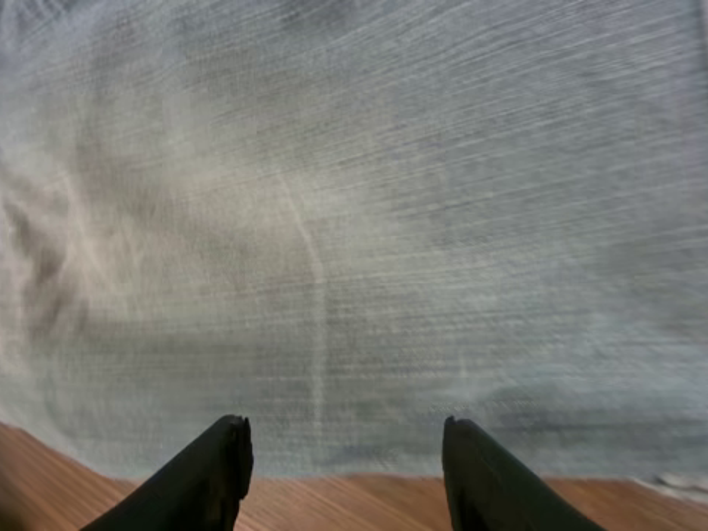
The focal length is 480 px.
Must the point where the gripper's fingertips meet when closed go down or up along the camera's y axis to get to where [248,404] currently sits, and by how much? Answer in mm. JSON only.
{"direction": "down", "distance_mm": 26}

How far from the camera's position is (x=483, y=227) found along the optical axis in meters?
0.149

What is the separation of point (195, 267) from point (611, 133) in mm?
163

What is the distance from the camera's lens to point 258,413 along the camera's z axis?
0.206 meters

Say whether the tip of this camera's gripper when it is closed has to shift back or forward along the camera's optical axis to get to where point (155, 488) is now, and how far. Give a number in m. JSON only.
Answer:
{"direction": "back", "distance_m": 0.032}

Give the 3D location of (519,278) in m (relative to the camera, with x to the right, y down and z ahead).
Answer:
(0.051, 0.004, 0.147)

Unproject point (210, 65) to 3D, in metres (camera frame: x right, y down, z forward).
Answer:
(-0.056, -0.078, 0.184)

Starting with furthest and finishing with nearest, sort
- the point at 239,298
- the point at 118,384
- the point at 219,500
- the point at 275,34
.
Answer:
the point at 118,384, the point at 239,298, the point at 275,34, the point at 219,500

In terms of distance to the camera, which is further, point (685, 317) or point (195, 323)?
point (195, 323)

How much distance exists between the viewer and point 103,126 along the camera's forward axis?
216 millimetres

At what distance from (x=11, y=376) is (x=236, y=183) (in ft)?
0.740

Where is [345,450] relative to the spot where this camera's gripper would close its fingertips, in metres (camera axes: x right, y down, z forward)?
(-0.002, 0.039, 0.094)

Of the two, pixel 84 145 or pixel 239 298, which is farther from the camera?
pixel 84 145

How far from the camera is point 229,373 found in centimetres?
20.9

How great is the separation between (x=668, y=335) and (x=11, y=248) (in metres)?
0.316

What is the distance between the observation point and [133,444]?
0.825 feet

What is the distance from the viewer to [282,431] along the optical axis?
7.94 inches

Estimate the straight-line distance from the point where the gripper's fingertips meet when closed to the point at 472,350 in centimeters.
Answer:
7.5

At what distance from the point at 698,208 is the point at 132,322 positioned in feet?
0.754

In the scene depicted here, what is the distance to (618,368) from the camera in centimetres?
13.9

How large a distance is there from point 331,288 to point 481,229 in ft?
0.195

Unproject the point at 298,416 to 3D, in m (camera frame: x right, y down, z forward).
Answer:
(-0.023, 0.062, 0.196)

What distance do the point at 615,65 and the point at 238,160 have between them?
0.425 ft

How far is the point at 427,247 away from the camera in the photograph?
0.520 ft

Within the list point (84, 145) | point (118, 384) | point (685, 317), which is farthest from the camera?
point (118, 384)

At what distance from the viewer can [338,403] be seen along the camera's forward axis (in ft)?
0.610
